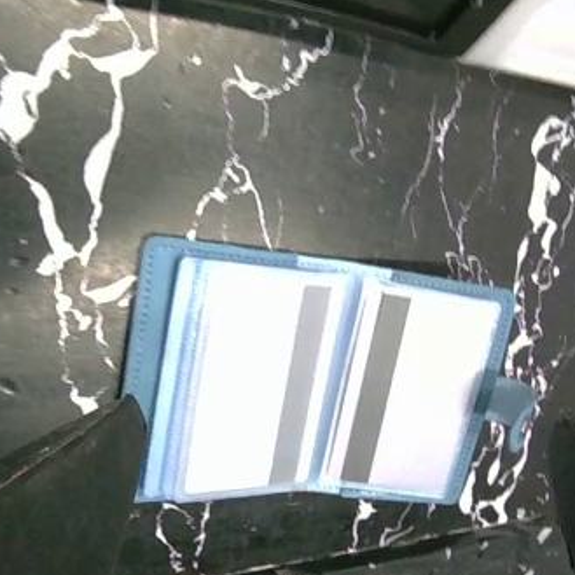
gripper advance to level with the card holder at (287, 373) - 8 centimetres
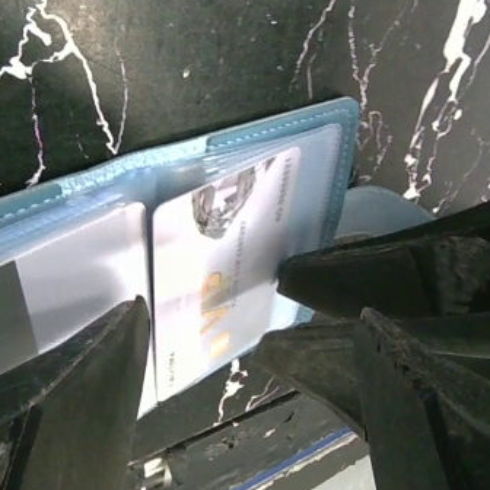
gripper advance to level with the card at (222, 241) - 3 centimetres
